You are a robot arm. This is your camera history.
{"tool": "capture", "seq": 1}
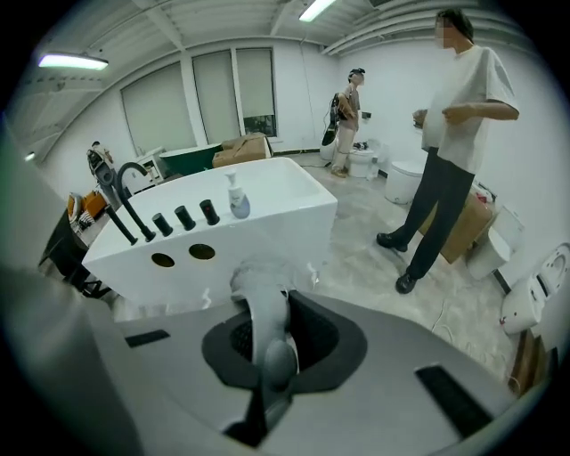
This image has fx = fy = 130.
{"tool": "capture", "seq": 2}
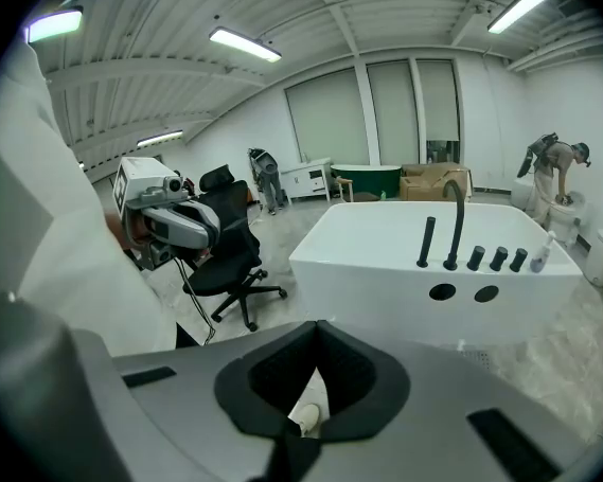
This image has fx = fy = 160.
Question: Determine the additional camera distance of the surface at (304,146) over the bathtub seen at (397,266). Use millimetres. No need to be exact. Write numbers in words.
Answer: Two thousand seven hundred forty-seven millimetres

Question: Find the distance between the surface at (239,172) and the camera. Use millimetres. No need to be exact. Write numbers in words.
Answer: Four thousand forty-four millimetres

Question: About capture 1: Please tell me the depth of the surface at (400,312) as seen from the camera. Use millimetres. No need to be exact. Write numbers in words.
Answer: Six hundred twenty-five millimetres

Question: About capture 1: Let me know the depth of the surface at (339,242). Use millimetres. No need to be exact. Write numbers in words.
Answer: One thousand eighty-five millimetres

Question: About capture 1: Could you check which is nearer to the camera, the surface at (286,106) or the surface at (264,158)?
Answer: The surface at (264,158)

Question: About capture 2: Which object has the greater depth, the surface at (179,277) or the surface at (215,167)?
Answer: The surface at (215,167)

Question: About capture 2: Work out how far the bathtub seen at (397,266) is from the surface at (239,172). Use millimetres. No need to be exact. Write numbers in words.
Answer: Four thousand five hundred one millimetres

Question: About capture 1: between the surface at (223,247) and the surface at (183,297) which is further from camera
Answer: The surface at (183,297)

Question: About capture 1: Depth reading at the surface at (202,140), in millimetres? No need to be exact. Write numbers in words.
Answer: Two thousand three hundred ninety-five millimetres

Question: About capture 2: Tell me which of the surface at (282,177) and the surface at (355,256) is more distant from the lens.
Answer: The surface at (282,177)

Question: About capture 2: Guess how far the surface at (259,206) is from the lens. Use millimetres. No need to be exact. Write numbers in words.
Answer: Four thousand twenty-two millimetres

